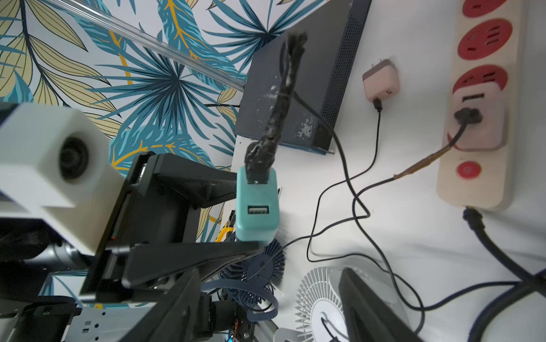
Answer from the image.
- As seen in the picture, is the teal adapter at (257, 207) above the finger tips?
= yes
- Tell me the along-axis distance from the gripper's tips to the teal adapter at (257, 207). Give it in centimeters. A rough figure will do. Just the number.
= 3
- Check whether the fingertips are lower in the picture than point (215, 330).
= no
